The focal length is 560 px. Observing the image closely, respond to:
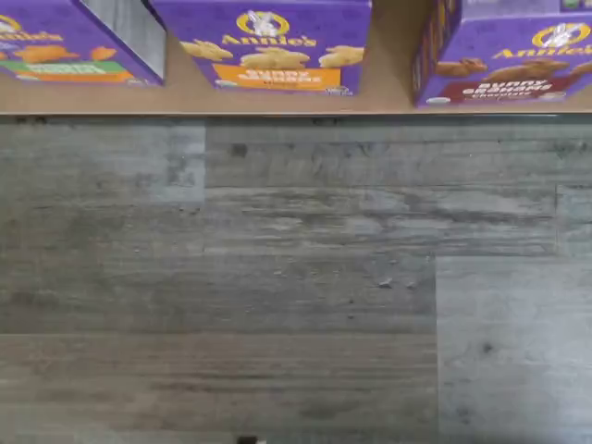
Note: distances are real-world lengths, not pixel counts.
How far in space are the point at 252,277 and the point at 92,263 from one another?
0.17m

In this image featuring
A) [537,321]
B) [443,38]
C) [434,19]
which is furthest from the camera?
[537,321]

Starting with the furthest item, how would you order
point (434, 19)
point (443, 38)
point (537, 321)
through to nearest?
point (537, 321) > point (434, 19) > point (443, 38)

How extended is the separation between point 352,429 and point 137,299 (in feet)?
0.88

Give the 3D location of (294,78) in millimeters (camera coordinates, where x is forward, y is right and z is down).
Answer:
(479, -8, -132)

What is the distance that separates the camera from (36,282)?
24.01 inches

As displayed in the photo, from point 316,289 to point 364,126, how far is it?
182 millimetres

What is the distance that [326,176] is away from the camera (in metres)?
0.60

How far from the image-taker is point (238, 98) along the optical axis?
53.8 centimetres

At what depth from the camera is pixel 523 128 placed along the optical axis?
0.59m

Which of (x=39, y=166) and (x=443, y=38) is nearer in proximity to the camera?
(x=443, y=38)

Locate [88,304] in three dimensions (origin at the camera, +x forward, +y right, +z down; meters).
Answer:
(0.606, -0.233, 0.078)

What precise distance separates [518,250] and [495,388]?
145 millimetres

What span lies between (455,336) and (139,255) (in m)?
0.35

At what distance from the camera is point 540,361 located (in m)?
0.58

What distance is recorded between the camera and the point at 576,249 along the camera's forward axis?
0.58 meters

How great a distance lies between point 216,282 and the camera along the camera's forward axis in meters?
0.60

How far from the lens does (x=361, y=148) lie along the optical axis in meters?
0.60

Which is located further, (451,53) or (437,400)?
(437,400)

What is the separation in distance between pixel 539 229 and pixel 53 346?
0.53m

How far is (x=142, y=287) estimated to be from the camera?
0.60m

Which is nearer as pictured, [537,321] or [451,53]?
[451,53]

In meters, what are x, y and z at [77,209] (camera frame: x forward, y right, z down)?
(0.611, -0.247, -0.025)
